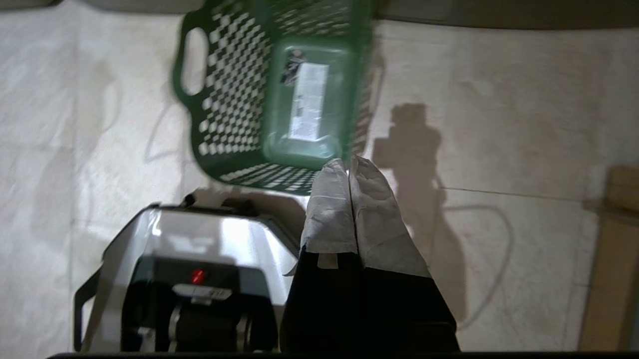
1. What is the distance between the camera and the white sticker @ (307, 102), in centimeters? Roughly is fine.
About 81 cm.
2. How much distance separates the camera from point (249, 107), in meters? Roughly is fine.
About 0.73 m.
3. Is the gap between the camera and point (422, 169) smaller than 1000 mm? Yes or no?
Yes.
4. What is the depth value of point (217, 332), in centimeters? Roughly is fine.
About 63 cm.
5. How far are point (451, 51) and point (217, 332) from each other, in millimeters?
About 808 mm.
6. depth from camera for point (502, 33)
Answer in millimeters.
About 751 mm.
